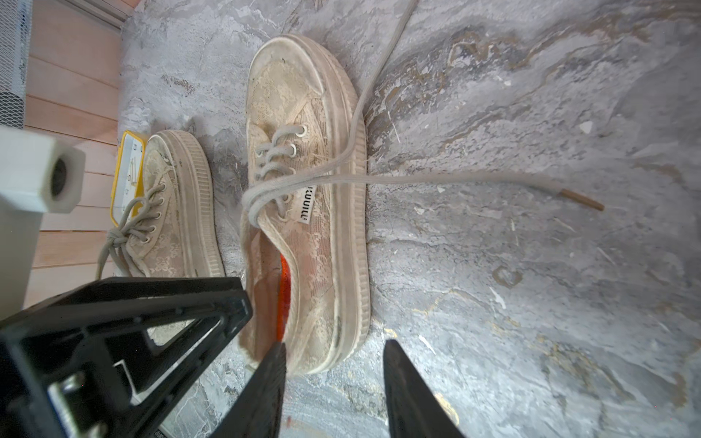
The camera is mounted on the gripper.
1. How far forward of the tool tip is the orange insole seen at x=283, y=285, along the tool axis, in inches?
Roughly 3.7 inches.
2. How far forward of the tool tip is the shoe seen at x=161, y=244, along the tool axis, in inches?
Roughly 6.3 inches.
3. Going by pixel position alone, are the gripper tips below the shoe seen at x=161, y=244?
Yes.
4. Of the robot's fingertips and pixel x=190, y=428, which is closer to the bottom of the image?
Pixel x=190, y=428.
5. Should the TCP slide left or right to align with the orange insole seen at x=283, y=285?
Left.
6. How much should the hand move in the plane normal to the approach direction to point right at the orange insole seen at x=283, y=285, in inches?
Left: 1.8 inches and down: 2.0 inches.
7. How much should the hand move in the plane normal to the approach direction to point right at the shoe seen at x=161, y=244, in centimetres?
Left: 19.1 centimetres and down: 5.6 centimetres.
